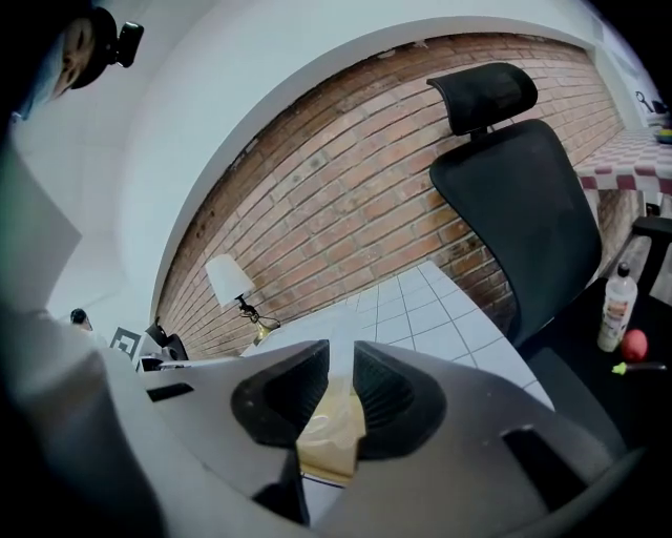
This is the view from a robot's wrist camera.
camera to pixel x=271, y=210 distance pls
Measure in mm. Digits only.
554
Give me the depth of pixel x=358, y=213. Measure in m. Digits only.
0.487
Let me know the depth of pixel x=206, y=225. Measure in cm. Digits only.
66.1
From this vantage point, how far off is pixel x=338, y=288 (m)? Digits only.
0.579
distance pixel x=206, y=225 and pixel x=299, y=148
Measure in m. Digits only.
0.612
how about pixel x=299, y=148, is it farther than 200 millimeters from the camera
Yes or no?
Yes.
